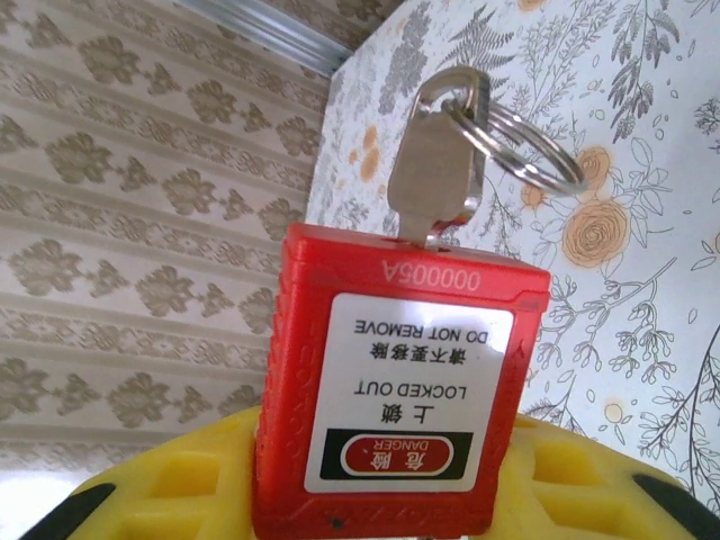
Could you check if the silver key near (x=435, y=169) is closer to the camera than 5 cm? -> no
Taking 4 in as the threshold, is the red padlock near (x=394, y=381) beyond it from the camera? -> no
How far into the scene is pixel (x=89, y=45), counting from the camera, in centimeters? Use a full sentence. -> Relative to the camera, pixel (x=89, y=45) sits at a depth of 56.0 cm.
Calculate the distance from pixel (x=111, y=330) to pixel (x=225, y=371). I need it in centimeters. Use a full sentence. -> The 3D distance between pixel (x=111, y=330) and pixel (x=225, y=371) comes to 15.4 cm.
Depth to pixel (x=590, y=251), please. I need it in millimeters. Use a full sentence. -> Pixel (x=590, y=251) is at a depth of 246 mm.
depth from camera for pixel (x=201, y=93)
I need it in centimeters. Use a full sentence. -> The camera sees pixel (x=201, y=93) at a depth of 63.0 cm.
